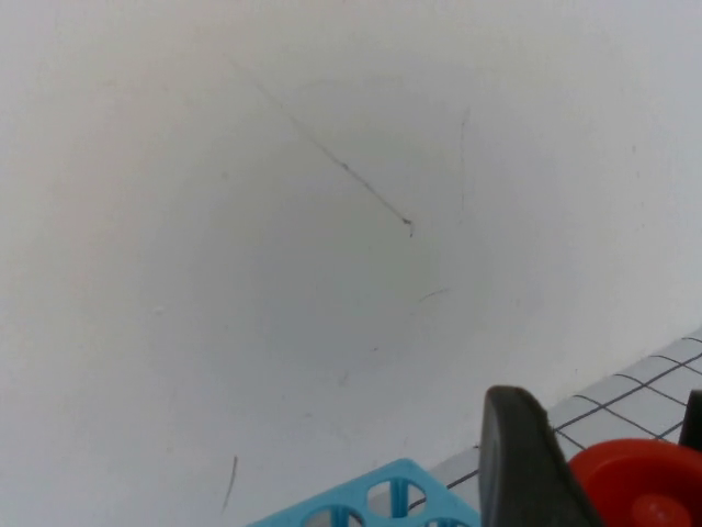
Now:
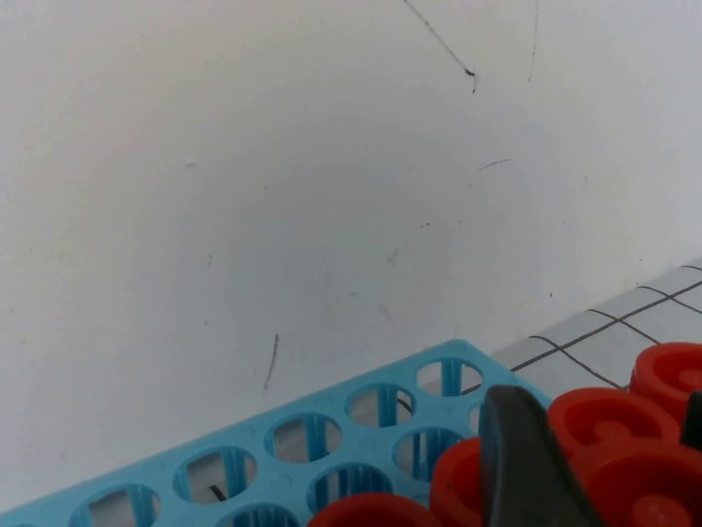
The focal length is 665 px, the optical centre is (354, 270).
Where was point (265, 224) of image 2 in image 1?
[228, 360]
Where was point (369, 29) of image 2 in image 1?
[318, 192]
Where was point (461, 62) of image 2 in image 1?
[398, 213]
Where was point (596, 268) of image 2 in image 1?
[530, 379]
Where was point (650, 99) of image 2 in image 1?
[567, 231]
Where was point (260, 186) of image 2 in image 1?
[223, 327]
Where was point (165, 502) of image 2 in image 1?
out of view
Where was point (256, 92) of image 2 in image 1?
[220, 250]
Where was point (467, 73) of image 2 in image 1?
[404, 221]
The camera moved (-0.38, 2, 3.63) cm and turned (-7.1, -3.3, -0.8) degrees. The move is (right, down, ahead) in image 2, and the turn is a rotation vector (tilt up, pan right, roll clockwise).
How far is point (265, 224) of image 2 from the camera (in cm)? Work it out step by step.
In image 1: (228, 360)
Lens distortion: small
With the camera's turn undone = (228, 360) rotated by (7.1, 3.3, 0.8) degrees = (268, 275)
Shift in y = 275 - 224 = 51 px
Pixels from centre = 275 - 270 = 5 px
Depth = (focal length * move down - pixels from centre * move ahead) / shift = (665 * 2 - 5 * 3.63) / 51 = (1330 - 18.15) / 51 = 1311.85 / 51 = 25.7 cm
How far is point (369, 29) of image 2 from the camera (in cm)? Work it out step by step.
In image 1: (318, 192)
Lens distortion: small
With the camera's turn undone = (318, 192) rotated by (7.1, 3.3, 0.8) degrees = (358, 107)
Shift in y = 107 - 29 = 78 px
Pixels from centre = 107 - 270 = -163 px
Depth = (focal length * move down - pixels from centre * move ahead) / shift = (665 * 2 - (-163) * 3.63) / 78 = (1330 - (-591.69)) / 78 = 1921.69 / 78 = 24.6 cm
